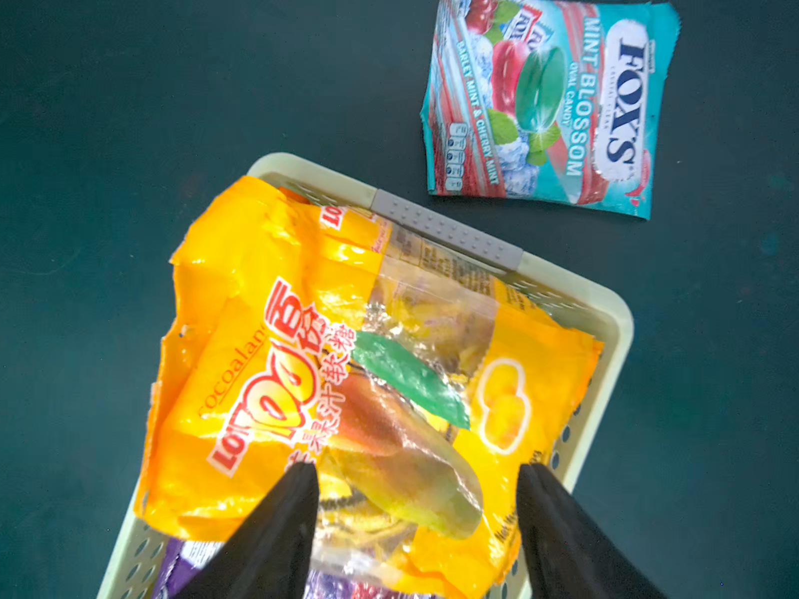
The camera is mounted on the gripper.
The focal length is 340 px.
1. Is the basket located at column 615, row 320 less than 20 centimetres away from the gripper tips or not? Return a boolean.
true
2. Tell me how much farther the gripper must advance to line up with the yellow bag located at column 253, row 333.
about 5.0 centimetres
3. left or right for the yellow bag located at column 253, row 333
left
